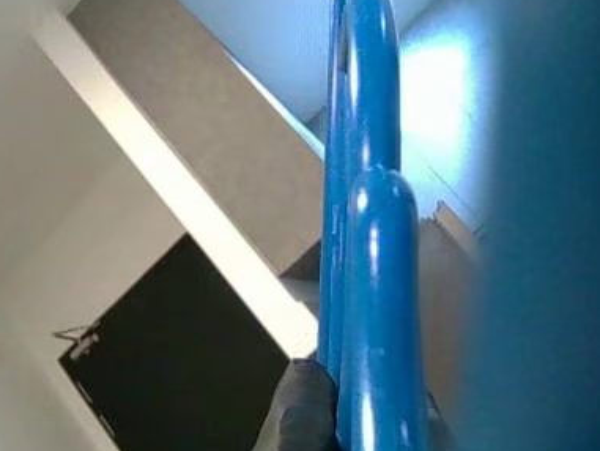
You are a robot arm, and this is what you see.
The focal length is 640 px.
Prompt: camera to point <542, 344> distance pls
In centimetres, please. A rough figure will do.
Response: 7

Prompt: farther from camera: point <585, 109> or point <375, 60>?
Response: point <375, 60>

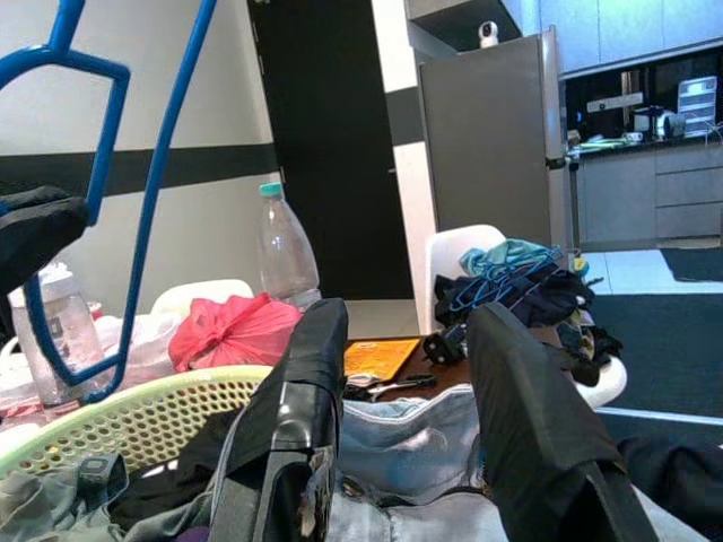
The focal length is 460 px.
Prompt: camera to point <517, 338> distance pls
In centimetres, please. A rough figure will do.
Response: 8

Prompt: farther from camera: point <588, 326> or point <257, 447>?
Response: point <588, 326>

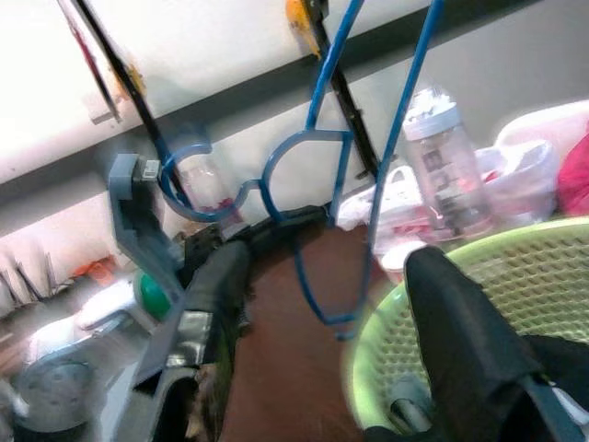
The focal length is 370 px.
Prompt: camera to point <199, 36> distance pls
In centimetres, please. A rough figure will do.
Response: 85

Prompt: farther from camera: point <456, 314> or point <203, 40>?
Response: point <203, 40>

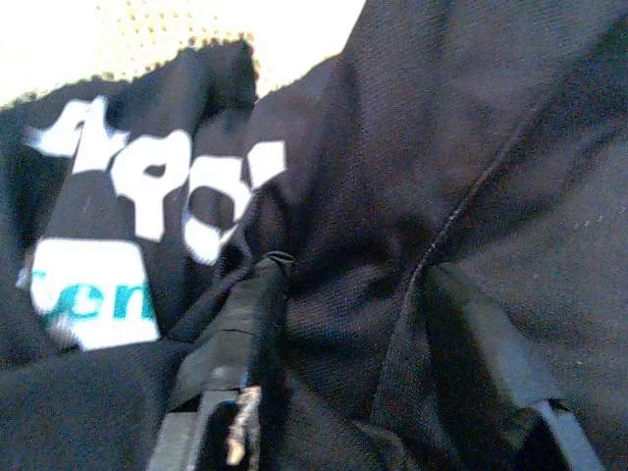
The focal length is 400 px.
Prompt: camera to the soft black shirt located at <392, 167> distance pls
In centimetres, please. A rough figure will do.
Response: 10

Prompt: farther from camera: point <339, 457> or point <519, 246>?
Response: point <519, 246>

